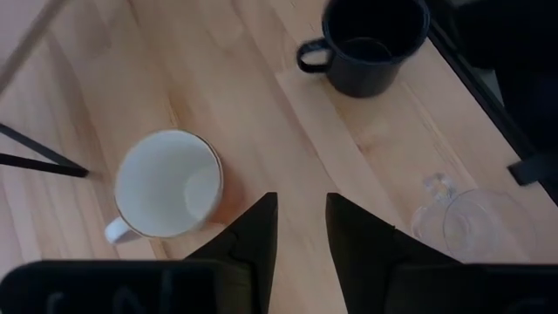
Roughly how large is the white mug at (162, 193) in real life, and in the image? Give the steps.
Real size ≈ 8.9 cm
Edge pixels: (157, 131), (167, 237)
Size in pixels = √((167 − 157)² + (237 − 131)²) = 106 px
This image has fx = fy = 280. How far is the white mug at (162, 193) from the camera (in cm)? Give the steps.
Depth = focal length × real size ÷ size in pixels = 280 × 8.9 ÷ 106 = 23.5 cm
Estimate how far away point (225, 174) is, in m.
0.35
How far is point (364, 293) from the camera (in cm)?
7.2
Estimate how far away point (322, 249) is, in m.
0.32
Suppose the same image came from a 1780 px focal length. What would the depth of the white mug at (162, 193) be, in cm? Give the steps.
Depth = focal length × real size ÷ size in pixels = 1780 × 8.9 ÷ 106 = 149.5 cm
